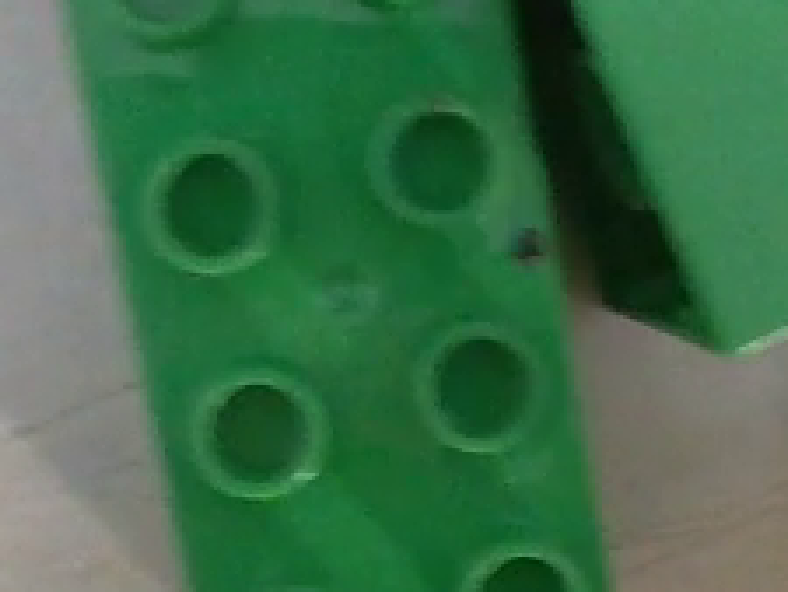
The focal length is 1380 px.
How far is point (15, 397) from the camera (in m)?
0.116
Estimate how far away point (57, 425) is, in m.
0.117
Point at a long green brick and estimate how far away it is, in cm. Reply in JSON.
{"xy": [330, 274], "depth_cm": 9.6}
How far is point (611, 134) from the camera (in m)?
0.102
